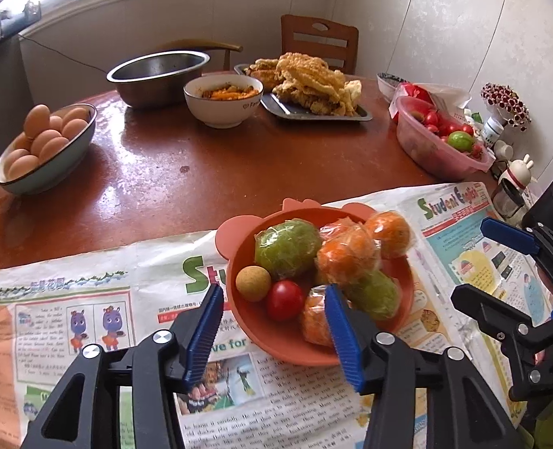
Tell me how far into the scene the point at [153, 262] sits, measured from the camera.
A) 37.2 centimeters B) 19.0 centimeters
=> B)
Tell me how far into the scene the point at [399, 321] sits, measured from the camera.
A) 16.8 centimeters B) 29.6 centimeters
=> A)
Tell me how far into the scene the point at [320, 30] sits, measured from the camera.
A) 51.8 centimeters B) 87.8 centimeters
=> B)
